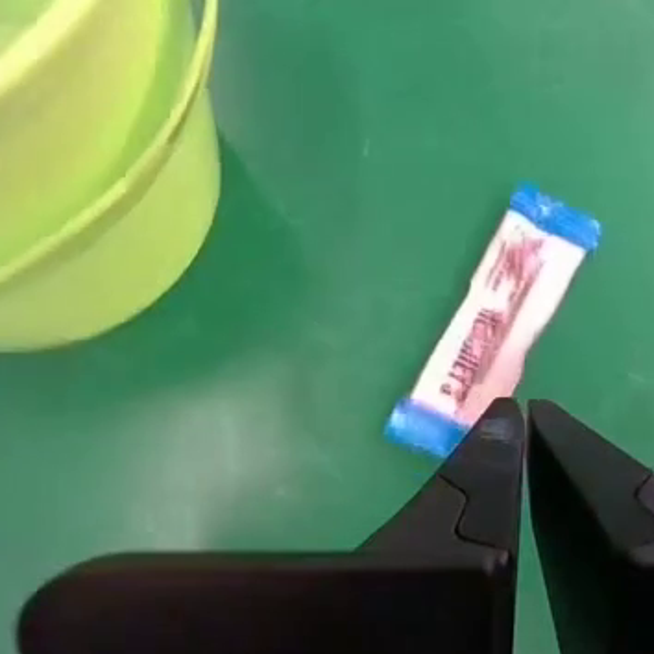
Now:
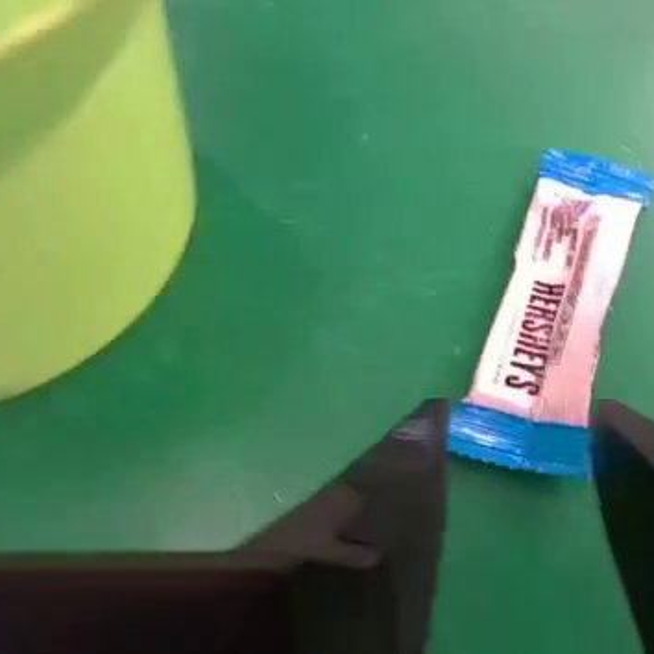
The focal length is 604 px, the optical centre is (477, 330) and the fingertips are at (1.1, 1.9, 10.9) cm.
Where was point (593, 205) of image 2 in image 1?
[544, 246]
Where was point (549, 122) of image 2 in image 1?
[535, 153]
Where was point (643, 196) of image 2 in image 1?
[591, 240]
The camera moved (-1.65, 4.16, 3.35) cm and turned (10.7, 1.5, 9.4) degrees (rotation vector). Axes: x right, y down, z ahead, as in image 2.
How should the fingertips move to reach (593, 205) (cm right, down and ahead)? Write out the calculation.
Match in image 1: (544, 246)
Lens distortion: small
With the camera's turn undone = (544, 246) rotated by (-10.7, -1.5, -9.4) degrees = (522, 351)
Shift in y = 351 − 205 = 146 px
Pixels from centre = 351 − 330 = 21 px
Depth = (focal length × move down − pixels from centre × move ahead) ÷ shift = (604 × 4.16 − 21 × 3.35) ÷ 146 = (2512.64 − 70.35) ÷ 146 = 2442.29 ÷ 146 = 16.7 cm
Right of the camera = (x − centre x) × depth ÷ focal length = (593 − 477) × 16.7 ÷ 604 = 3.2 cm
Down from the camera = (y − centre y) × depth ÷ focal length = (205 − 330) × 16.7 ÷ 604 = -3.5 cm
Offset = (right, down, depth) − fingertips = (3.2, -3.5, 16.7) − (1.1, 1.9, 10.9) = (2.1, -5.4, 5.8) cm
Would closing now pinch that exact spot? no
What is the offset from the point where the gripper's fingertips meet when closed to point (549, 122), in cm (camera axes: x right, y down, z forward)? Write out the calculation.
Match in image 1: (535, 153)
Lens distortion: small
With the camera's turn undone = (535, 153) rotated by (-10.7, -1.5, -9.4) degrees = (498, 265)
Shift in y = 265 − 122 = 143 px
Pixels from centre = 265 − 330 = -65 px
Depth = (focal length × move down − pixels from centre × move ahead) ÷ shift = (604 × 4.16 − (-65) × 3.35) ÷ 143 = (2512.64 − (-217.75)) ÷ 143 = 2730.39 ÷ 143 = 19.1 cm
Right of the camera = (x − centre x) × depth ÷ focal length = (549 − 477) × 19.1 ÷ 604 = 2.3 cm
Down from the camera = (y − centre y) × depth ÷ focal length = (122 − 330) × 19.1 ÷ 604 = -6.6 cm
Offset = (right, down, depth) − fingertips = (2.3, -6.6, 19.1) − (1.1, 1.9, 10.9) = (1.2, -8.5, 8.2) cm
Would closing now pinch that exact spot? no
